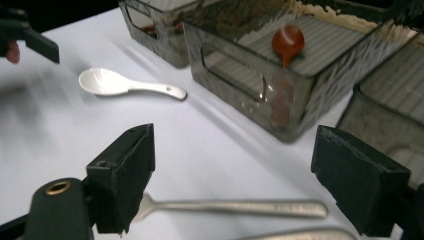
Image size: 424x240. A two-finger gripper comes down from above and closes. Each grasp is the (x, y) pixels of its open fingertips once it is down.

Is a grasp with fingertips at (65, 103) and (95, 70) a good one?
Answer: No

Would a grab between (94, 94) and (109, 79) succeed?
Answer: No

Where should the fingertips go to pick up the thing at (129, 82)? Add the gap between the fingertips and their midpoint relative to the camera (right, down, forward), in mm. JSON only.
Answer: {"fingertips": [[124, 104], [142, 80]], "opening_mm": 46, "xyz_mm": [-95, -35, 265]}

